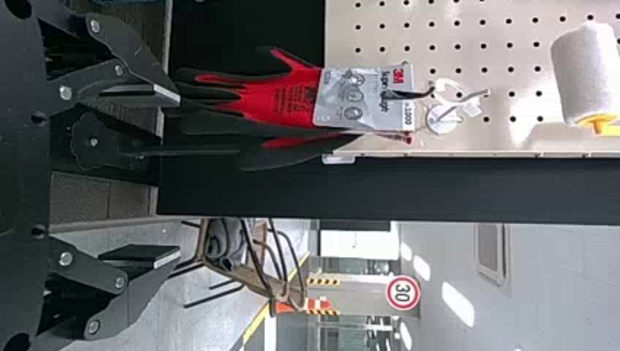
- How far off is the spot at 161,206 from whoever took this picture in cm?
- 48.5 cm
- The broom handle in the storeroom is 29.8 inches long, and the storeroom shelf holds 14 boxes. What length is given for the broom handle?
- 29.8 inches
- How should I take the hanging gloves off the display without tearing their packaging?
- Slide the card gently off the hook
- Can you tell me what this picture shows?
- A sideways view from a robot gripper shows red and black 3M work gloves hanging by a pegboard, with a chair, a round 30 sign and an indoor parking-like area beyond.
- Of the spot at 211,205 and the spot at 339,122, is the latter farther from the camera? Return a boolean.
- False
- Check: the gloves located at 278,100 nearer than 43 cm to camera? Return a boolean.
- True
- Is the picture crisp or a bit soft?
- A bit soft and low-resolution
